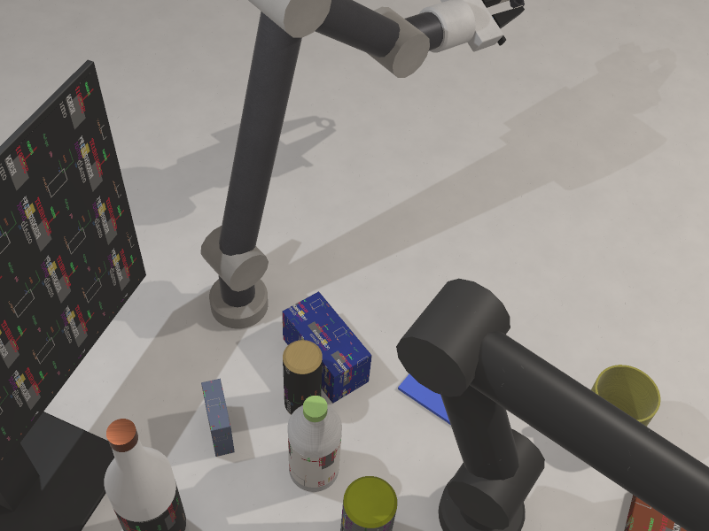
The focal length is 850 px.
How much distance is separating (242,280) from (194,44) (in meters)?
0.706

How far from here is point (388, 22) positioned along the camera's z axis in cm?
111.7

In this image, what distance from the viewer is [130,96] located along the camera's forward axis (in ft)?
5.341

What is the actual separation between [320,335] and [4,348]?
44.0 cm

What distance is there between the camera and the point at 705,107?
168.5 cm

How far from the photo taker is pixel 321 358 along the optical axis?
114.0cm

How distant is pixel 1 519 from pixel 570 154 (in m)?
1.120

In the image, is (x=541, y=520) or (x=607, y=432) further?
(x=541, y=520)

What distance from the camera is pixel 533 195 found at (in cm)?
151.9

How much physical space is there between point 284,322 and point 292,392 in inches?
5.18

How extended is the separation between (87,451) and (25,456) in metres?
0.097

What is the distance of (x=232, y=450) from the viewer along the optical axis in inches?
46.66

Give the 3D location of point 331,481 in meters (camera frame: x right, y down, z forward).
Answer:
(-0.032, 0.294, 1.160)

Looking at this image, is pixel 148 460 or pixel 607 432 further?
pixel 148 460

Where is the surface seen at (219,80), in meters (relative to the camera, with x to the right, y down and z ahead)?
(-0.264, -0.361, 1.666)

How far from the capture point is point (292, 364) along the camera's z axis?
1130mm

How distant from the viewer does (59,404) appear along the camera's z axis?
4.024 ft

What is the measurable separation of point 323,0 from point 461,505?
625mm

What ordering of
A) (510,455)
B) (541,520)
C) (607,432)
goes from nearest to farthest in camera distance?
(607,432), (510,455), (541,520)

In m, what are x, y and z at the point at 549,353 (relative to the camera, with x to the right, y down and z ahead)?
(0.300, 0.136, 1.317)

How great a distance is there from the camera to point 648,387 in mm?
1187

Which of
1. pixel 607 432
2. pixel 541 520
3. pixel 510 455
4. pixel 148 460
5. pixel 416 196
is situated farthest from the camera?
pixel 416 196

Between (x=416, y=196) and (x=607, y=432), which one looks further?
(x=416, y=196)
